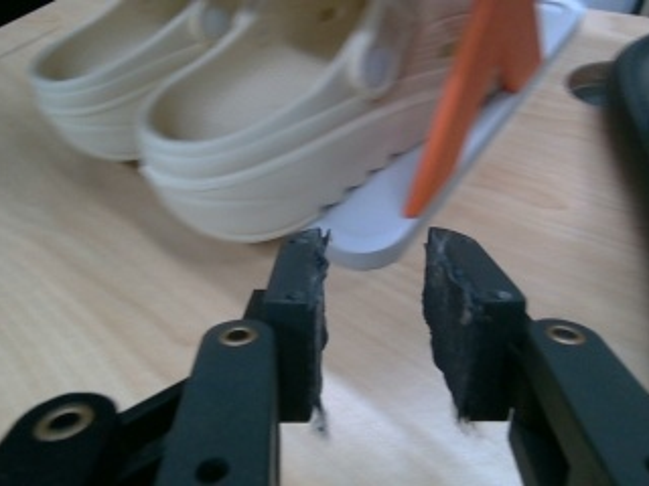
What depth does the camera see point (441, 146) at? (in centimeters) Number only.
18.3
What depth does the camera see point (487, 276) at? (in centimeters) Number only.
8.1
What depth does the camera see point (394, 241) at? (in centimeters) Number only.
19.1
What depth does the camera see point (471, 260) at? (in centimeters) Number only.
8.8
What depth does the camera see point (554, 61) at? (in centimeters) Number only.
27.2
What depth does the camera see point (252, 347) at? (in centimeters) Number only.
6.9
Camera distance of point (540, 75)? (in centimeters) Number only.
26.0
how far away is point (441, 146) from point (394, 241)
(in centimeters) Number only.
4.5
